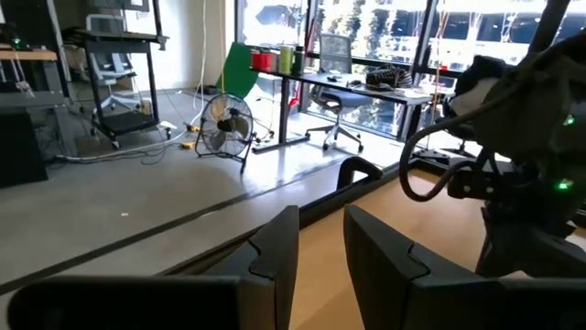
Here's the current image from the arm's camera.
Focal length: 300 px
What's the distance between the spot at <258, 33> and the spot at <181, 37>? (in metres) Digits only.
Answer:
1.04
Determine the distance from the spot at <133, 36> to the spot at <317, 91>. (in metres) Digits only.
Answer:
1.77
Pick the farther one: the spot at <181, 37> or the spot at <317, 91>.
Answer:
spot at <181, 37>
